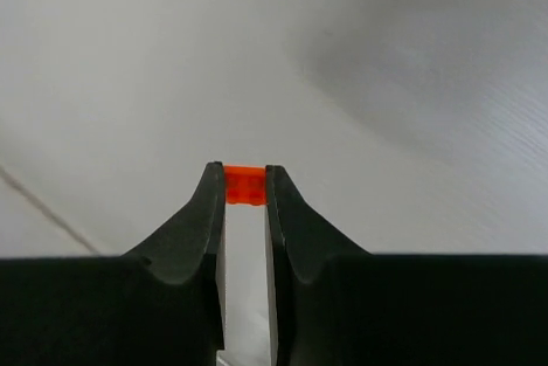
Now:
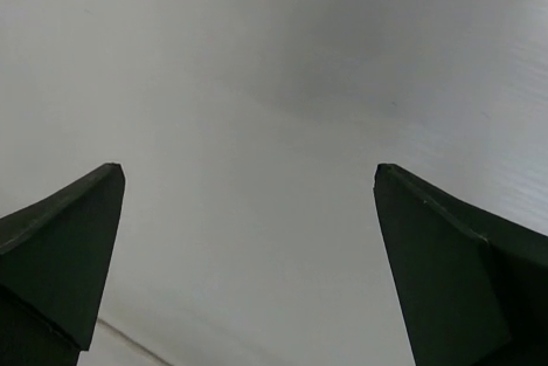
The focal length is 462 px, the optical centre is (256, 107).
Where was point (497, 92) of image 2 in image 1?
[443, 34]
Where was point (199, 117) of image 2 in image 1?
out of view
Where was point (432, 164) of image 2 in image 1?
[349, 104]
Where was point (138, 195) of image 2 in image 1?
[36, 69]
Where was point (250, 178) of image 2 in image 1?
[149, 75]
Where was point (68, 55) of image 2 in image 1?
out of view
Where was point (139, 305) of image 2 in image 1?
[46, 178]
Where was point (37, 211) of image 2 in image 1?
on the gripper
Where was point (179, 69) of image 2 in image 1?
out of view
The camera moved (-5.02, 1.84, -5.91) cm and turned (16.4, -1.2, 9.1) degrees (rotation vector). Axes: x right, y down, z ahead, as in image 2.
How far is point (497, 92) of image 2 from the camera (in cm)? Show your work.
In image 1: (443, 34)
Lens distortion: small
Without the rotation = (443, 34) rotated by (-16.4, 1.2, -9.1) degrees = (448, 137)
Parallax in x = 448 - 497 = -49 px
Pixels from centre = 448 - 256 = 192 px
Depth = (focal length × move right - pixels from centre × move ahead) / parallax = (462 × (-5.02) - 192 × (-5.91)) / (-49) = (-2319.24 - (-1134.72)) / (-49) = -1184.52 / (-49) = 24.2 cm
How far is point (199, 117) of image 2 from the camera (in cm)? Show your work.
In image 1: out of view, so can't triangulate
Estimated depth ≈ 33.2 cm
